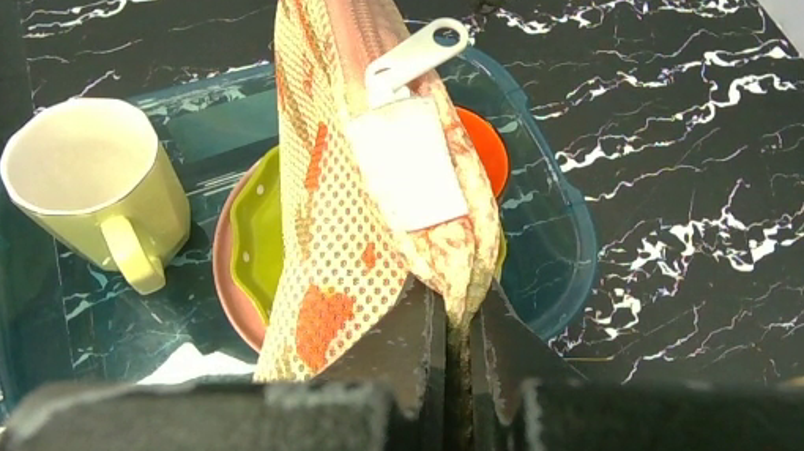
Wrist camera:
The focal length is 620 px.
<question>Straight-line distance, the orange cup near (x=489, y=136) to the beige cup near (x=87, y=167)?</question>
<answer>Looks like 25.0 centimeters.</answer>
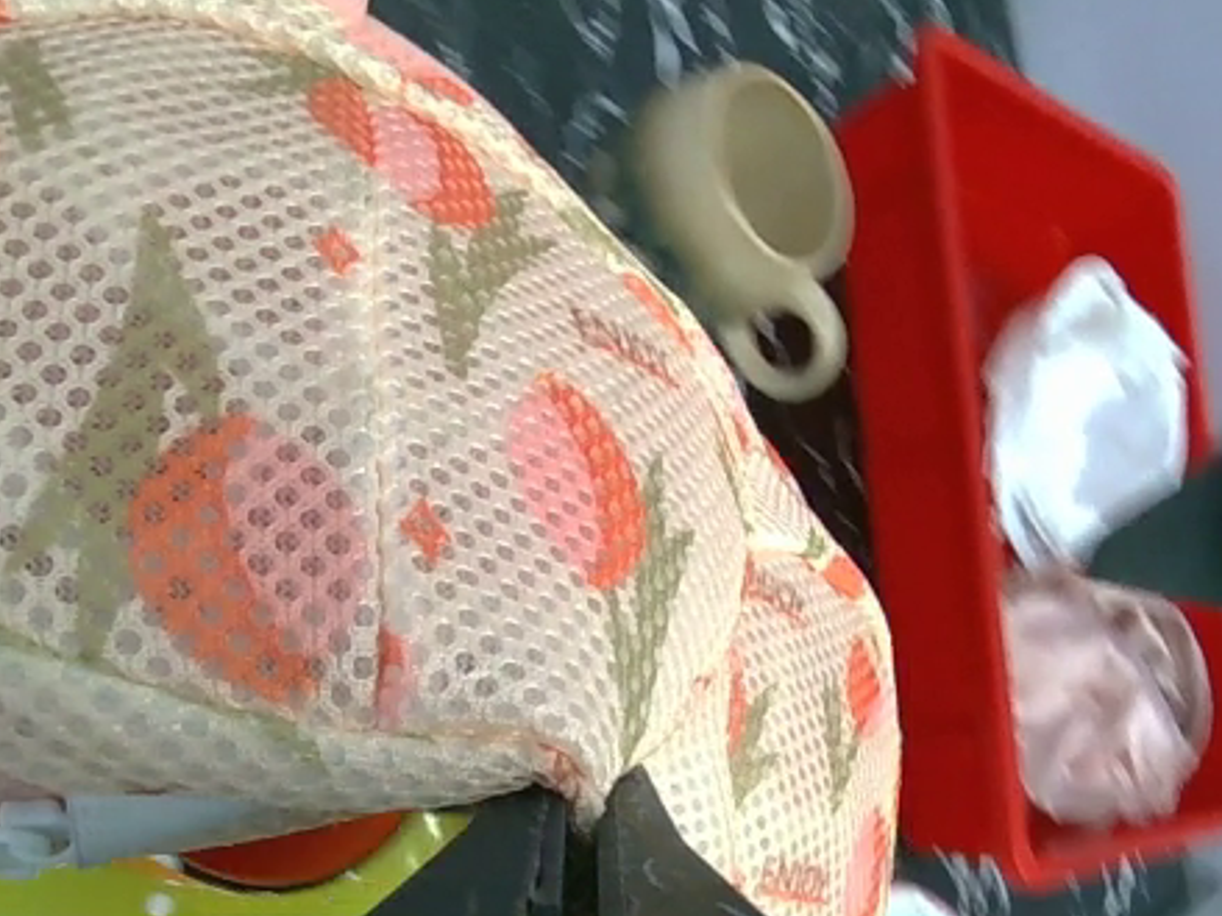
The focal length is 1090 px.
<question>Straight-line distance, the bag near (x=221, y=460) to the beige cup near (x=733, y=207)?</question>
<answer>Looks like 35.1 centimeters.</answer>
